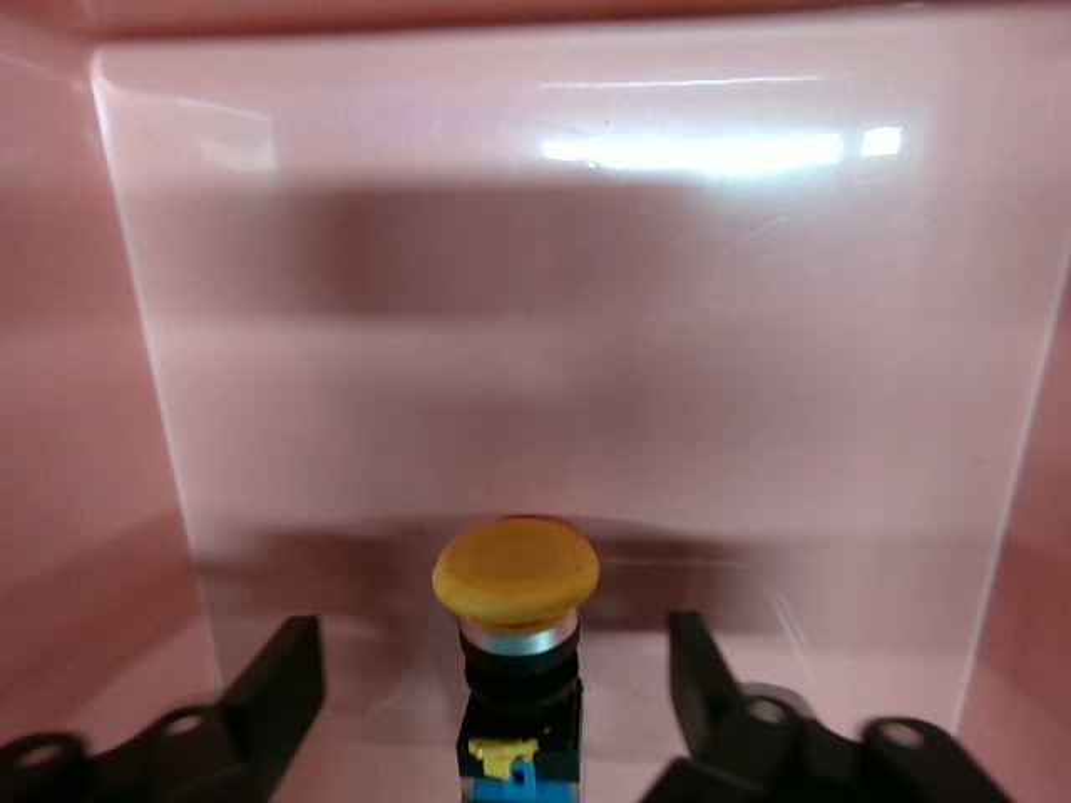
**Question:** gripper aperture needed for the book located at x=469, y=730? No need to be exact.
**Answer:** I can't spot any book.

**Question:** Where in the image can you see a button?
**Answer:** x=516, y=577

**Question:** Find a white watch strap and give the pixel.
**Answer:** The camera can't see the white watch strap from here.

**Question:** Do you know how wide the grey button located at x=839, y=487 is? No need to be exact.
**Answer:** No grey button in view, so I can't say.

